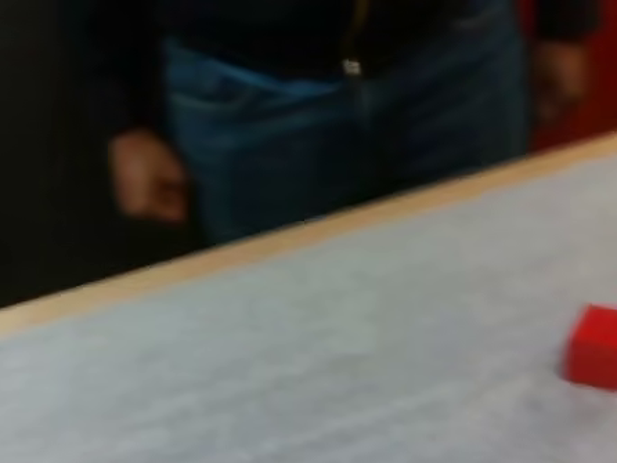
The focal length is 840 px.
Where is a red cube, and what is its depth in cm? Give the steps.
Location: (603, 344)
Endpoints: (596, 387), (612, 307)
Apparent size = √((612 - 596)² + (387 - 307)²) = 82 px
Real size ≈ 5.0 cm
Depth = focal length × real size / apparent size = 840 × 5.0 / 82 = 51.2 cm
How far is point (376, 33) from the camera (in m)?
0.728
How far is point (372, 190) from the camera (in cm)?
86.3
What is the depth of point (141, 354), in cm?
60.4
